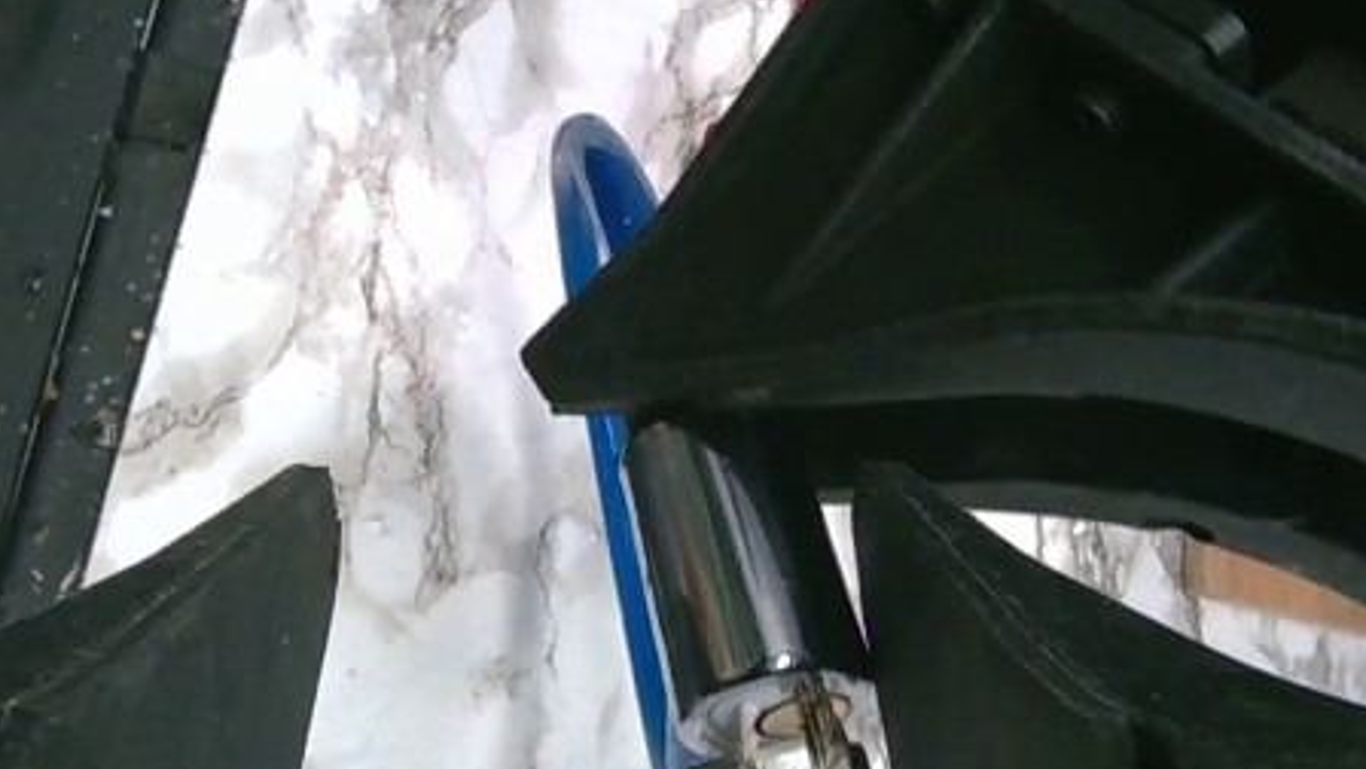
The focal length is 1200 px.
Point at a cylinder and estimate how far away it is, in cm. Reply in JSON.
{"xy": [745, 584], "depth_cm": 13.9}
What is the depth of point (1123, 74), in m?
0.12
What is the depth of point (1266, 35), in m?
0.13
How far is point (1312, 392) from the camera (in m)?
0.11
